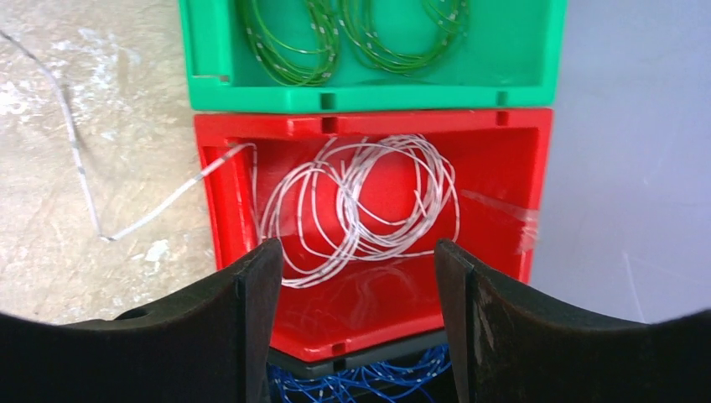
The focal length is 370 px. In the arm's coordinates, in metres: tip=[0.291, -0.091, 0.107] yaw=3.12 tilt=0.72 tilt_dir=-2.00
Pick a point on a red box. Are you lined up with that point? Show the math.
Red box: at (374, 306)
Going straight down, the gripper lands at: (311, 197)
Gap right in the picture ≈ 0.026 m
Gap up in the picture ≈ -0.057 m
Picture right, in the arm's axes = (cos(yaw), sin(yaw)) = (cos(3.12), sin(3.12)) = (-1.000, 0.022)
Picture up, in the arm's axes = (-sin(yaw), cos(yaw)) = (-0.022, -1.000)
Move = gap right × picture right + gap up × picture up = 0.026 × (-1.000, 0.022) + (-0.057) × (-0.022, -1.000) = (-0.025, 0.058) m
Target = tip + move = (0.291, -0.091) + (-0.025, 0.058) = (0.266, -0.033) m
Length of the move = √((-0.025)² + 0.058²) = 0.063 m
Lined up (within 0.02 m)? 0.063 ≥ 0.02, so no
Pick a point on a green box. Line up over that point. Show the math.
Green box: at (497, 73)
Going straight down, the gripper lands at: (311, 197)
Gap right in the picture ≈ 0.104 m
Gap up in the picture ≈ 0.075 m
Picture right, in the arm's axes = (cos(yaw), sin(yaw)) = (cos(3.12), sin(3.12)) = (-1.000, 0.022)
Picture up, in the arm's axes = (-sin(yaw), cos(yaw)) = (-0.022, -1.000)
Move = gap right × picture right + gap up × picture up = 0.104 × (-1.000, 0.022) + 0.075 × (-0.022, -1.000) = (-0.106, -0.073) m
Target = tip + move = (0.291, -0.091) + (-0.106, -0.073) = (0.185, -0.164) m
Length of the move = √((-0.106)² + (-0.073)²) = 0.129 m
Already lined up (within 0.02 m)? 0.129 ≥ 0.02, so no
